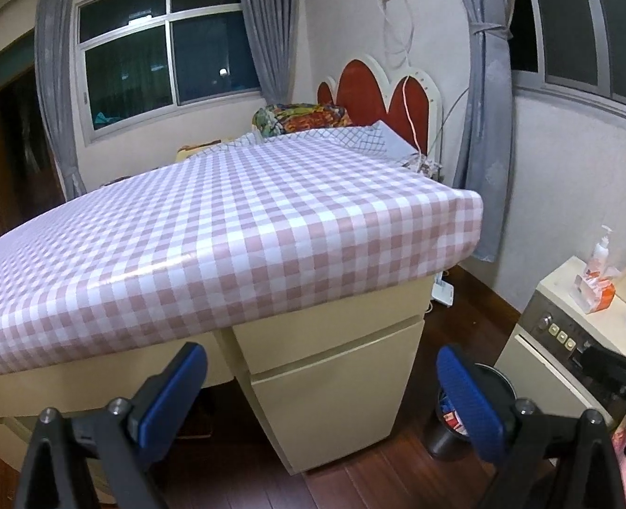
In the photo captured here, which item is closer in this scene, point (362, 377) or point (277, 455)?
point (362, 377)

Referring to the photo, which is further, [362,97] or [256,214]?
[362,97]

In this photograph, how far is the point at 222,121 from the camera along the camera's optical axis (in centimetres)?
222.8

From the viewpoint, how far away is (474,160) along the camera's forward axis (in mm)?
883

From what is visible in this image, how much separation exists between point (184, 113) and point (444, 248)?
2459mm

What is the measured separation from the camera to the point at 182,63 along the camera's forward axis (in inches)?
73.78

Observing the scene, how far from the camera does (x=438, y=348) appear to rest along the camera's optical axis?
1.008m

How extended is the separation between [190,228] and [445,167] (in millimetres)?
1275

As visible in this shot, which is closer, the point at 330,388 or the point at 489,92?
the point at 330,388

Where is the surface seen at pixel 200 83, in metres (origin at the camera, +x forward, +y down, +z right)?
(2.030, -1.496, -0.980)

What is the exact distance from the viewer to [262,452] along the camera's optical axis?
0.713 meters

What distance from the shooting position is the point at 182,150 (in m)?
1.716

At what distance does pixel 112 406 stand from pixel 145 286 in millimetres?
178

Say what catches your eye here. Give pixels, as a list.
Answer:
- bin (499, 379)

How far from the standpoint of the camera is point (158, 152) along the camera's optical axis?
6.885 ft

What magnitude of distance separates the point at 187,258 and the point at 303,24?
275.4 cm

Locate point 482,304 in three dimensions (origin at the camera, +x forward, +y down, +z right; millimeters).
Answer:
(1154, 230, 790)

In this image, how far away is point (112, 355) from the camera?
0.792ft
